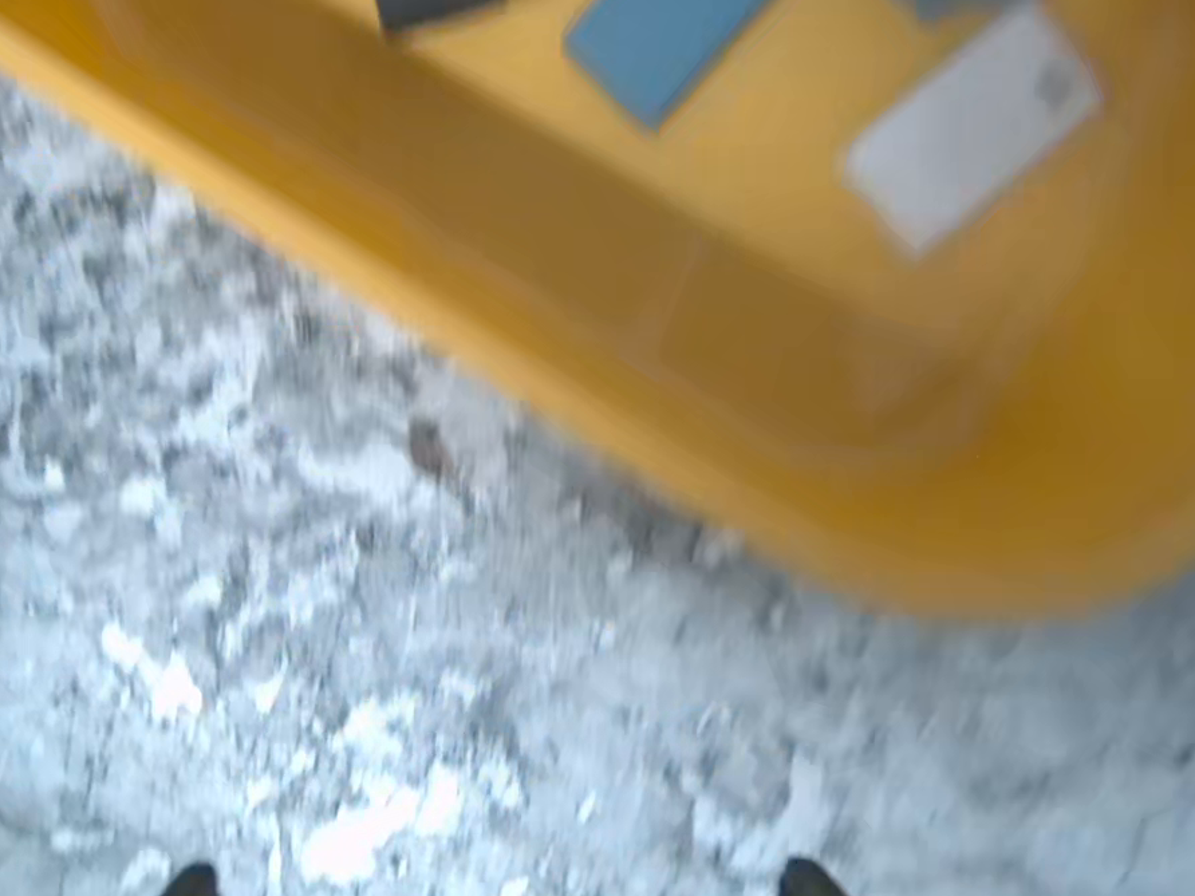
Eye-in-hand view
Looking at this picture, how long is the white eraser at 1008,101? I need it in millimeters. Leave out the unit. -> 46
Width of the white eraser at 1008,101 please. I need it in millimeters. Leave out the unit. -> 25
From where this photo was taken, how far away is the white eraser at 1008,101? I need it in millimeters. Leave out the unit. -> 172
